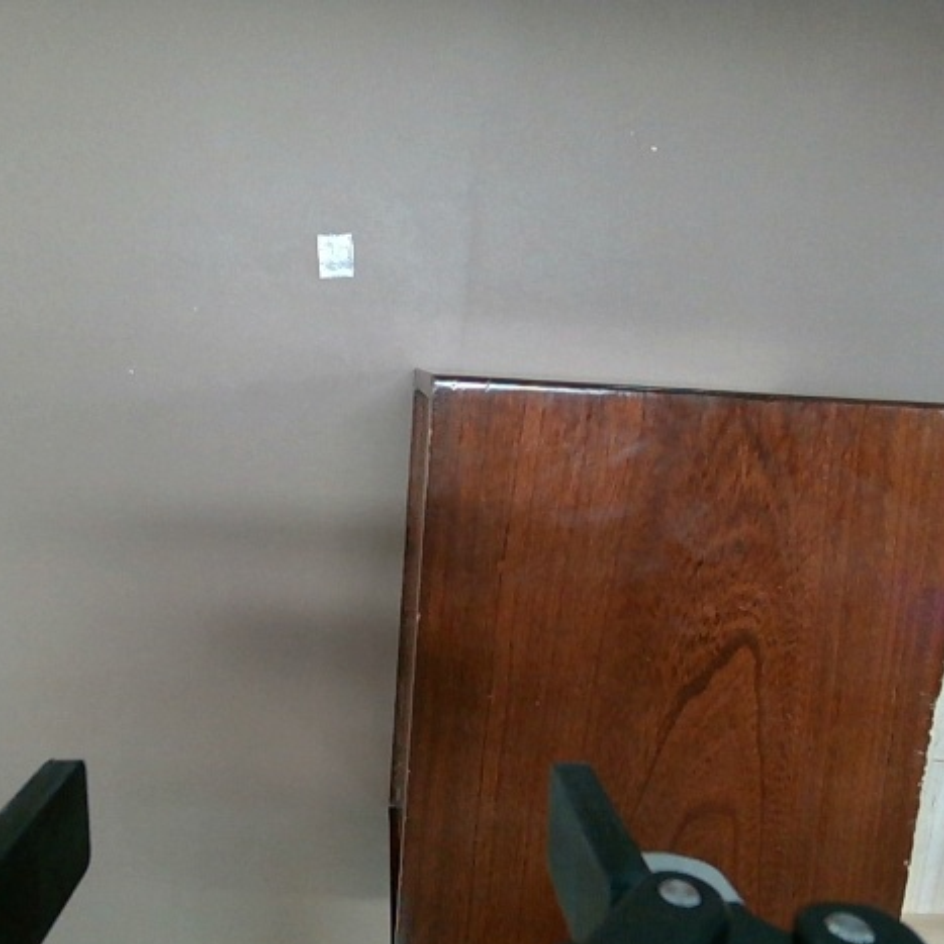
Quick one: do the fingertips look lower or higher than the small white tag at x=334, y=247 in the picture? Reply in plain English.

The fingertips are lower in the picture.

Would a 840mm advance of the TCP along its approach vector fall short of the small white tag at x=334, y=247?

no

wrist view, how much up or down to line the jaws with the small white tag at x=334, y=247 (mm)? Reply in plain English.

It's 200mm up.

